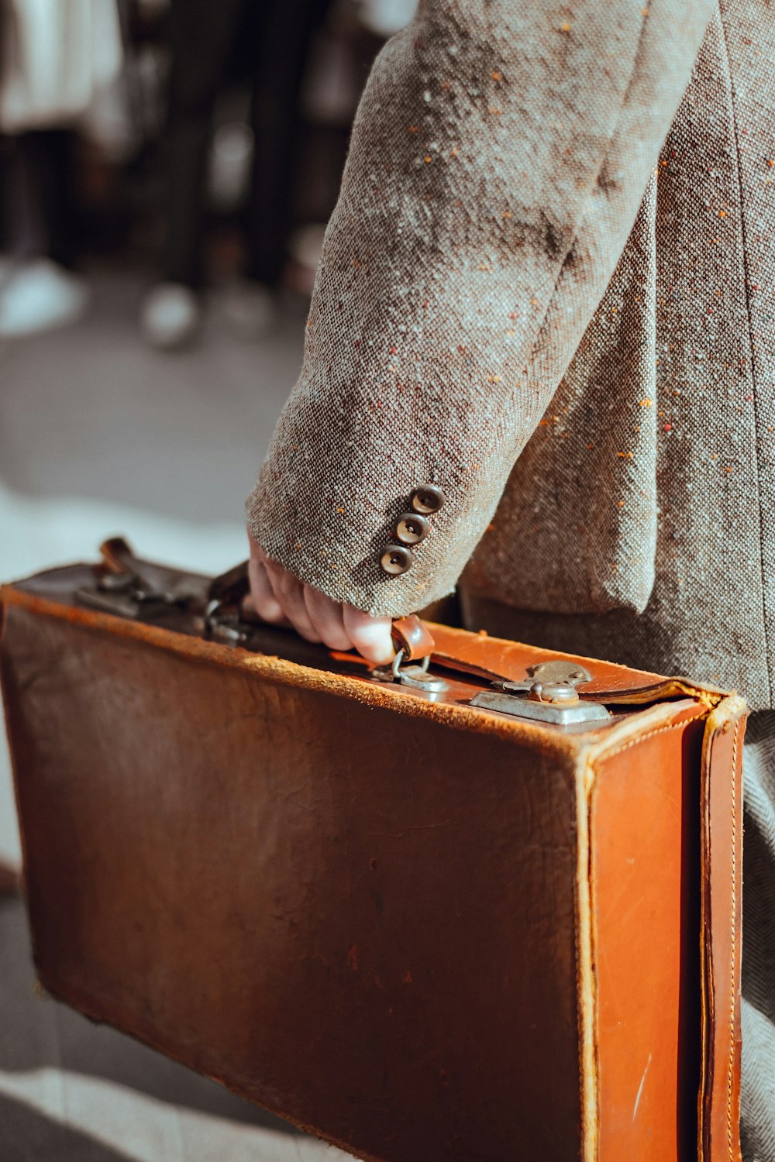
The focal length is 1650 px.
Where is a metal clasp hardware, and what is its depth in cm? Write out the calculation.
Location: (545, 695)
Endpoints: (477, 694), (605, 708)
Span in the image = sqrt((605 - 477)^2 + (708 - 694)^2) = 129 px
Real span: about 5.8 cm
Depth = focal length * real span / span in the image = 1650 * 5.8 / 129 = 74.2 cm
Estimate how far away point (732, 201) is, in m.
0.737
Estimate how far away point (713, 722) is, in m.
0.710
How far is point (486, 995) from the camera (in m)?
0.732
